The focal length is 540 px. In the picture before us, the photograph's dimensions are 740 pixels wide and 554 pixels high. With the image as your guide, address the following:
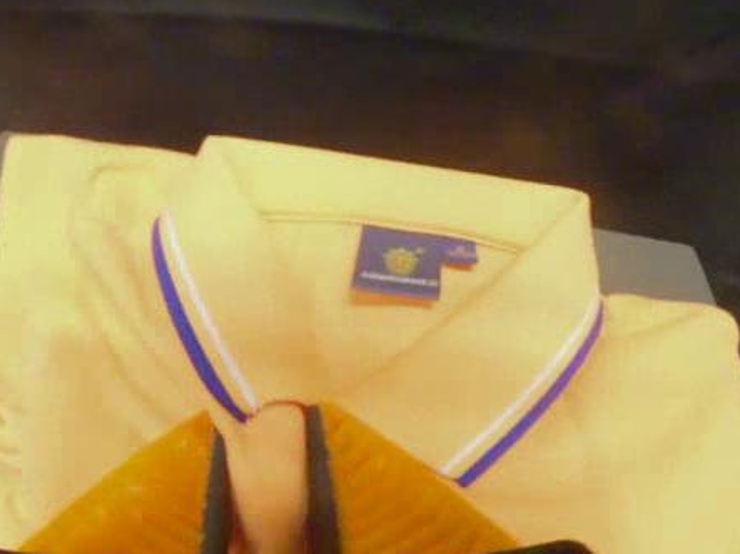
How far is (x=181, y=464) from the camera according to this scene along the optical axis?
11.4 cm

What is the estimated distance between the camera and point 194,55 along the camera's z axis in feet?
1.58

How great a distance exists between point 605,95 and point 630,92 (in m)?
0.03

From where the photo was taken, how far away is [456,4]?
1.432 feet

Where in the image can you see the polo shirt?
(29,341)

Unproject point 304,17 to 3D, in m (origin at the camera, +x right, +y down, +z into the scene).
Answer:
(-0.054, -0.279, 0.450)

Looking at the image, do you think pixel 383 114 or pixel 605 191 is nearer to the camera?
pixel 383 114

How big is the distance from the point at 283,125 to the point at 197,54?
0.429 ft

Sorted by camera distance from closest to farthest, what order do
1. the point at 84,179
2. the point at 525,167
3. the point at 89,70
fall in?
the point at 84,179, the point at 89,70, the point at 525,167

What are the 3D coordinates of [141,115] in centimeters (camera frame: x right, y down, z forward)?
(-25.7, -20.8, 54.5)

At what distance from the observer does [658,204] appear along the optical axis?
67.5cm

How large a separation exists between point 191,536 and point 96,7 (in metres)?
0.56

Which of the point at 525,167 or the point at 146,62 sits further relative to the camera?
the point at 525,167

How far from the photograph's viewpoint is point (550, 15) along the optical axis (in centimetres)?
44.2

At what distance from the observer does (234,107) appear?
539 mm

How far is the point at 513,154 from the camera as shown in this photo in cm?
59.8

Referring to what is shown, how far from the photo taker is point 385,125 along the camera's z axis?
563 millimetres

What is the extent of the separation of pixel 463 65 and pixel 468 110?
0.06 metres
